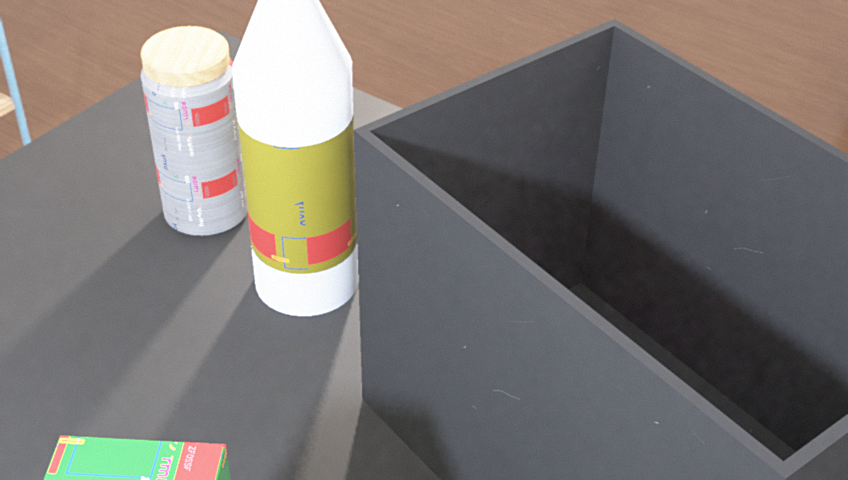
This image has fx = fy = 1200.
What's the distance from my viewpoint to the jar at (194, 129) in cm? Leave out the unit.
85.8
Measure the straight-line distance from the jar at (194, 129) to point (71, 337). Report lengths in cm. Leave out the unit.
17.0
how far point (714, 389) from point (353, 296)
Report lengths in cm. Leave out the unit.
26.3
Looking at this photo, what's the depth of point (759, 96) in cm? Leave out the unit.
245.8
